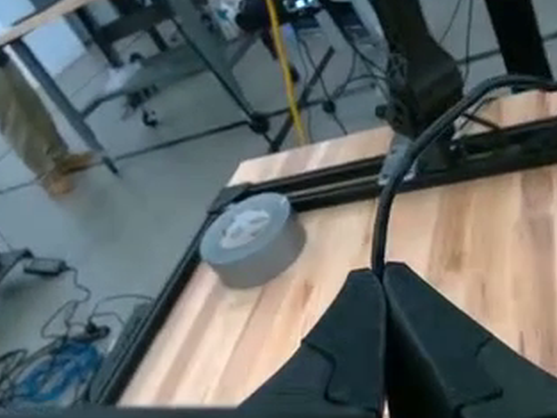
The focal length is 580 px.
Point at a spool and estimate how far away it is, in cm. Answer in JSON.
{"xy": [253, 241], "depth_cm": 73.7}
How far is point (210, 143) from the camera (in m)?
3.237
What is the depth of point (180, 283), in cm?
81.2
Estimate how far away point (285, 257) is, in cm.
73.8
